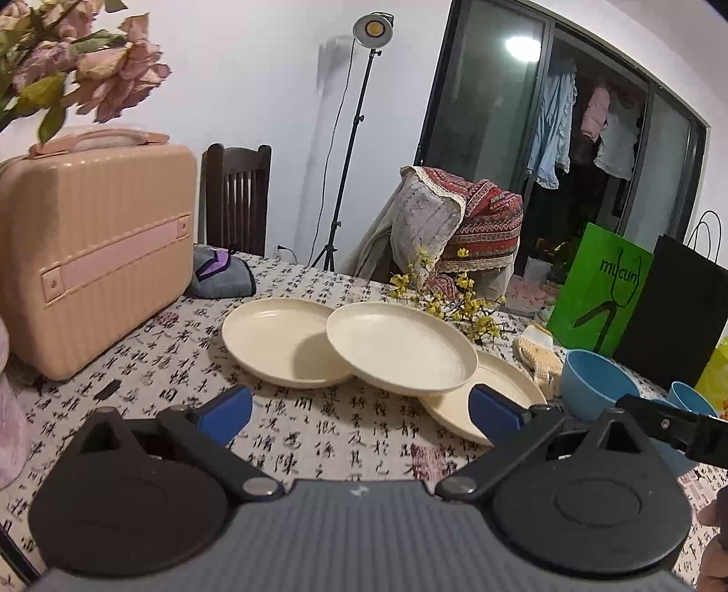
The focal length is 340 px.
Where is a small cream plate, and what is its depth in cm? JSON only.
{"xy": [496, 369], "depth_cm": 48.6}
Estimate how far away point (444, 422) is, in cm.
35.1
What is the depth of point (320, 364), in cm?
42.5
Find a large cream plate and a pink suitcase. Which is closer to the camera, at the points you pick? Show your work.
Large cream plate: pixel (398, 348), depth ~ 44.7 cm
Pink suitcase: pixel (97, 227), depth ~ 26.5 cm
Depths: 26.5 < 44.7
Closer to the camera: pink suitcase
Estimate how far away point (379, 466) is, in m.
0.30
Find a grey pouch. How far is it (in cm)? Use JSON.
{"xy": [221, 274], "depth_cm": 56.8}
